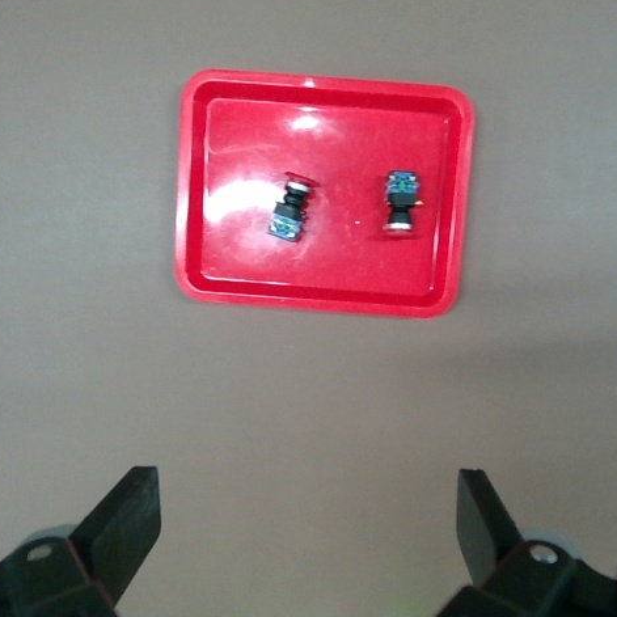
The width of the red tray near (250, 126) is 33.4cm.
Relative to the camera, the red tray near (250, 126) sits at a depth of 60.2cm.
